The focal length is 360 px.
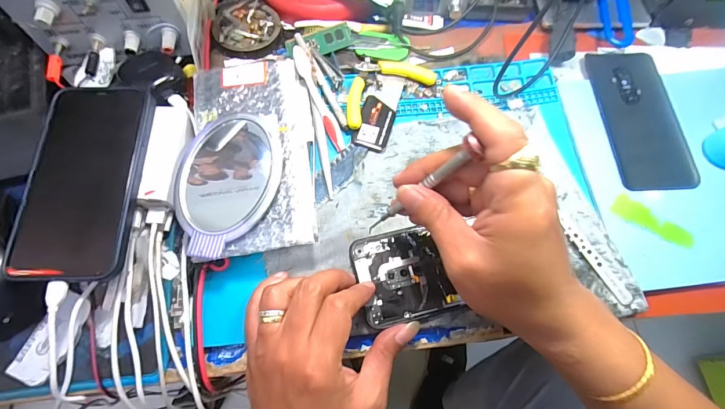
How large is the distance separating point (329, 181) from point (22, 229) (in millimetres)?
230

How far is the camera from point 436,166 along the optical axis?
22.7 centimetres

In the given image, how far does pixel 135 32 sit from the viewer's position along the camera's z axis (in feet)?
1.102

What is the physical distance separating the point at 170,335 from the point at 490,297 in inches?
9.41

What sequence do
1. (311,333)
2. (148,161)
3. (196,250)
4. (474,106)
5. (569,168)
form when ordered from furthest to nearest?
(569,168), (148,161), (196,250), (311,333), (474,106)

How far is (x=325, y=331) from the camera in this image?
23.2cm

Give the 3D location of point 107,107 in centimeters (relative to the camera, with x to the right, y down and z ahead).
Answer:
(-21.2, -8.0, 29.5)

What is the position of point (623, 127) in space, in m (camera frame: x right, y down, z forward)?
(0.252, -0.074, 0.344)

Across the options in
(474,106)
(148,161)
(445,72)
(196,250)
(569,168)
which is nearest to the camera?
(474,106)

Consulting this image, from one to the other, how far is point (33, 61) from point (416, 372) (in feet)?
3.316

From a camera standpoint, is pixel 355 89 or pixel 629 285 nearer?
pixel 629 285

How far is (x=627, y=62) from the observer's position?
1.213 ft

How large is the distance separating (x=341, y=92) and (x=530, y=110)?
0.612ft

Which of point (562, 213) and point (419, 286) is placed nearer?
point (419, 286)

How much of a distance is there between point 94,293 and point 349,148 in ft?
0.794

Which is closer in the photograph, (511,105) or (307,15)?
(511,105)

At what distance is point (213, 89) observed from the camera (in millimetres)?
318

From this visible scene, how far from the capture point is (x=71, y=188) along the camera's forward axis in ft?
0.887

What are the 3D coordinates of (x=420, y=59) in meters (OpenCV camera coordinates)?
(0.062, -0.153, 0.378)

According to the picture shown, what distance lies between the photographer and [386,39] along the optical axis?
1.227 ft

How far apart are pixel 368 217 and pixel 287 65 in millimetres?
161

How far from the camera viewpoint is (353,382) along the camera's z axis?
0.248 metres

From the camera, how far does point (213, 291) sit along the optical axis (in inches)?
11.32
